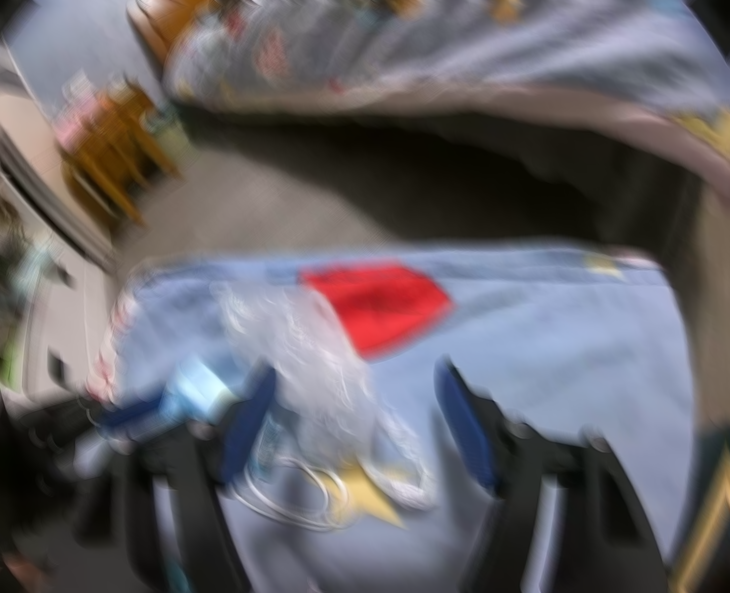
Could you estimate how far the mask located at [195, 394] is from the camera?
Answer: It's about 129 mm away.
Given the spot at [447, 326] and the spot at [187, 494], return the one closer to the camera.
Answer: Pretty sure it's the spot at [187, 494].
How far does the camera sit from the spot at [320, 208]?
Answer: I'd say 590 mm.
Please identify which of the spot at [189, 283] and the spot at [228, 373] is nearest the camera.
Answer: The spot at [228, 373] sits closer.
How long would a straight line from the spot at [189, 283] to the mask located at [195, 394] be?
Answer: About 118 mm, straight-line.
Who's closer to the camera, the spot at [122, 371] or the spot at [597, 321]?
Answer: Pretty sure it's the spot at [597, 321].
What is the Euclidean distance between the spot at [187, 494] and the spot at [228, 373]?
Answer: Close to 136 mm.
